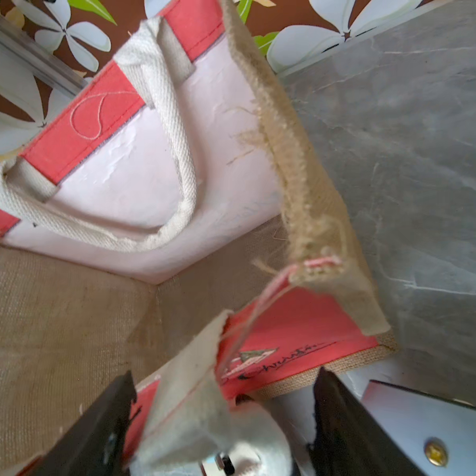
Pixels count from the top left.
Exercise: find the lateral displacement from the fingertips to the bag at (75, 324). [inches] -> 5.5 inches to the left
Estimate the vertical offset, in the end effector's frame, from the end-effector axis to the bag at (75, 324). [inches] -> 3.9 inches down
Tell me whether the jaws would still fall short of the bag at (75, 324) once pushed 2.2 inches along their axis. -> yes
